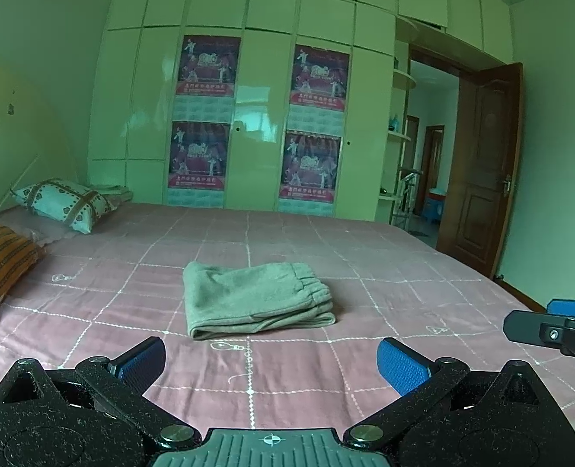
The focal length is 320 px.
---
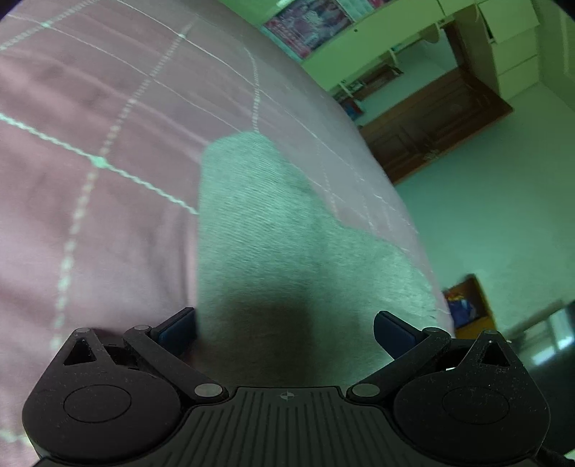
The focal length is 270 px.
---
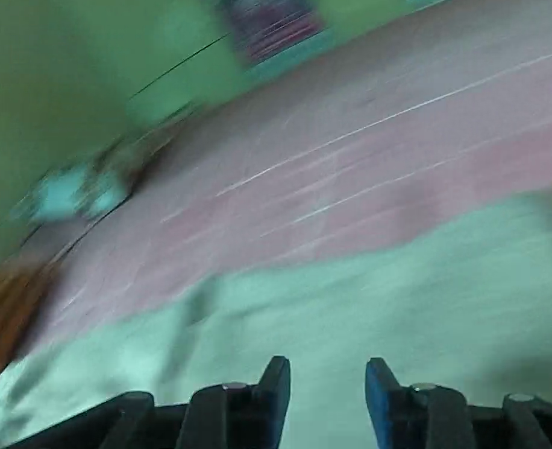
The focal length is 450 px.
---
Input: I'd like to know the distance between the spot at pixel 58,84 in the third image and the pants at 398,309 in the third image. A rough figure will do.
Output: 1.8 m.
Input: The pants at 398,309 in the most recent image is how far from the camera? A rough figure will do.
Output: 0.3 m.
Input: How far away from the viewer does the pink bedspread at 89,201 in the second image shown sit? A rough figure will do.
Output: 0.1 m.
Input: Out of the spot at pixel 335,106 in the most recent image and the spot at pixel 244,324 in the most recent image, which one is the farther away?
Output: The spot at pixel 335,106 in the most recent image.
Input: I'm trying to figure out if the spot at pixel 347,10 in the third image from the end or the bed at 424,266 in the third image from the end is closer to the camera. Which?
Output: The bed at 424,266 in the third image from the end.
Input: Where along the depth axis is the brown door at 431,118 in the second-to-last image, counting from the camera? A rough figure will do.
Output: 2.3 m.
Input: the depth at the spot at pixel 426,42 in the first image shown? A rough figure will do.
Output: 2.3 m.
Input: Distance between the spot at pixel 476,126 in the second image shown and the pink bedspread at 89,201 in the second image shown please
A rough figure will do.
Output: 2.9 m.
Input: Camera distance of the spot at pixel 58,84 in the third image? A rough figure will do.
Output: 1.6 m.
